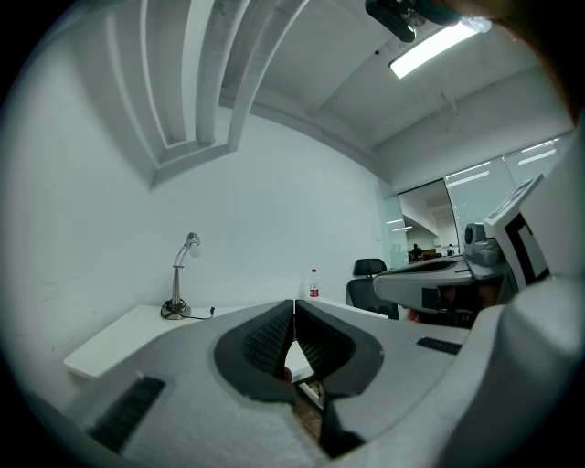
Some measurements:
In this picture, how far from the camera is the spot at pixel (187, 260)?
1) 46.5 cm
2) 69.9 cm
2) 69.9 cm
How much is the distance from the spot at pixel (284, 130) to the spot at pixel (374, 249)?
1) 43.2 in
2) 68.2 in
2) 68.2 in
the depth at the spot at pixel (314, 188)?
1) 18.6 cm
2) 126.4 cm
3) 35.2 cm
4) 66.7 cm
2) 126.4 cm
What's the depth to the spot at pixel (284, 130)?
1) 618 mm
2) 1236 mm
2) 1236 mm
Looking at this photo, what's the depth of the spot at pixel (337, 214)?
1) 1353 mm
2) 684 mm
1) 1353 mm
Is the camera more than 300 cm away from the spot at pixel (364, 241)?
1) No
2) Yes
1) No
